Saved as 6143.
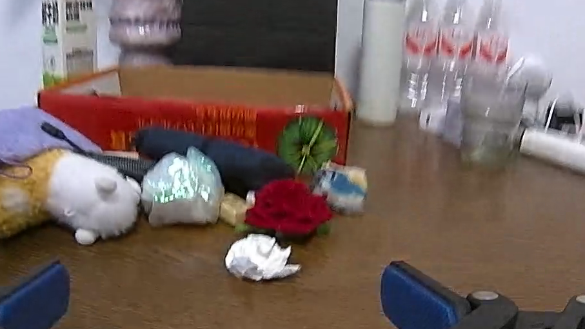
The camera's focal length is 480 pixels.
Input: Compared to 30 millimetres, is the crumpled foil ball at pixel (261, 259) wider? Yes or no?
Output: yes
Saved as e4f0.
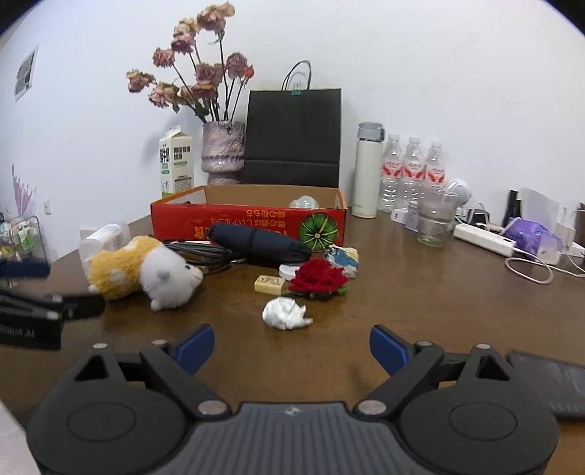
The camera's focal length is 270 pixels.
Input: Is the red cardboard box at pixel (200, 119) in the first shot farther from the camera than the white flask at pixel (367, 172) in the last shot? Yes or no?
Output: no
